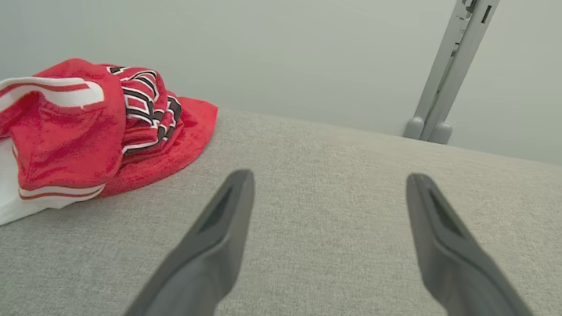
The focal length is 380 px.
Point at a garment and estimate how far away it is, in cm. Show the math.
Pixel: (84, 131)
Edges: (38, 74), (76, 201)
Span in the image = √((76 − 38)² + (201 − 74)²) = 133 px
Actual span ≈ 8.6 cm
Depth = focal length × actual span ÷ span in the image = 380 × 8.6 ÷ 133 = 24.6 cm
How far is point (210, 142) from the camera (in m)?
0.39
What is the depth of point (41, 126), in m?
0.23
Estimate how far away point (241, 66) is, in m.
0.79
